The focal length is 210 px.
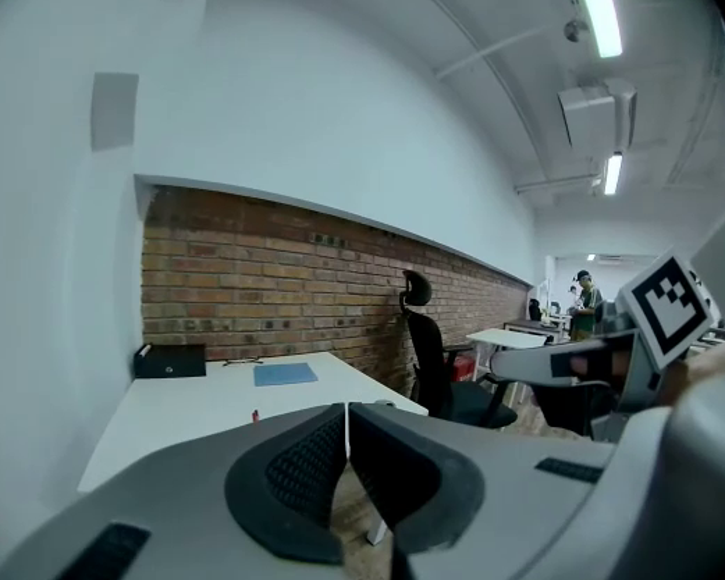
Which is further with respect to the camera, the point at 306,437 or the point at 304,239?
the point at 304,239

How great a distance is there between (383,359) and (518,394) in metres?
2.070

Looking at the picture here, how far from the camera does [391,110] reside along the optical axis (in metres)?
1.057

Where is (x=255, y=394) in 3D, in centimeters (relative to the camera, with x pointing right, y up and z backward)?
(-31.1, -30.7, -52.7)

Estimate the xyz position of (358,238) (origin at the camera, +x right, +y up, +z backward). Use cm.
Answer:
(-2.1, 28.0, -112.7)

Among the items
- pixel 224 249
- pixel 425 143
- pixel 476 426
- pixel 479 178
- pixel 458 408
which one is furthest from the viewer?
pixel 479 178

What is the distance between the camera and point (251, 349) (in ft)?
2.597

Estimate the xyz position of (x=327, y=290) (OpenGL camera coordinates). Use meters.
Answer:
(-0.170, 0.001, -1.019)

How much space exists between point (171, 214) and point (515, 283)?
13.903 feet

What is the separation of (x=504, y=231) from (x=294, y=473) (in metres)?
2.948

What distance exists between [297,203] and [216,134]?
0.401 m

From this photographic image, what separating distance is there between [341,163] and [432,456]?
1.027 metres

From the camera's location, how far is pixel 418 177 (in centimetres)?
120.9

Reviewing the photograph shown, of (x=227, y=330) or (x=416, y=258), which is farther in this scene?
(x=416, y=258)

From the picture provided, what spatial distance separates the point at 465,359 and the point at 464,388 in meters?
0.381

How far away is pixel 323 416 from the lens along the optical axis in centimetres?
8.9

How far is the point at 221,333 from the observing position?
28.30 inches

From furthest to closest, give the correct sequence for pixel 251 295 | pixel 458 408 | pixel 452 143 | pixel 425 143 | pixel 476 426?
1. pixel 452 143
2. pixel 425 143
3. pixel 458 408
4. pixel 476 426
5. pixel 251 295

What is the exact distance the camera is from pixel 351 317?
1111 millimetres

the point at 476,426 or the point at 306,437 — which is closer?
the point at 306,437

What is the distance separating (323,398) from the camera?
569 mm

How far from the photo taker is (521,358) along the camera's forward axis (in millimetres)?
153

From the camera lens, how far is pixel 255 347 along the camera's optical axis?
0.804 m
